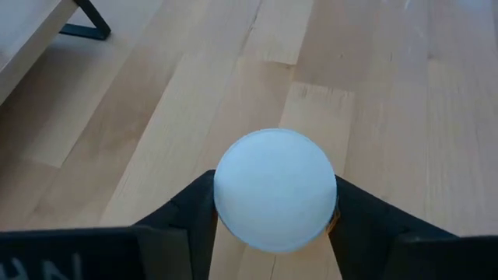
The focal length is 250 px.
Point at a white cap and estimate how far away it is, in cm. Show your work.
Pixel: (275, 187)
Edge pixels: (275, 128), (275, 252)
Size in the image = 252 - 128 = 124 px
True size ≈ 4.4 cm
Distance from the camera = focal length · true size / size in the image = 250 · 4.4 / 124 = 8.9 cm
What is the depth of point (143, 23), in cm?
23.2
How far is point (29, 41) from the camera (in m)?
0.173
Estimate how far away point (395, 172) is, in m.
0.154
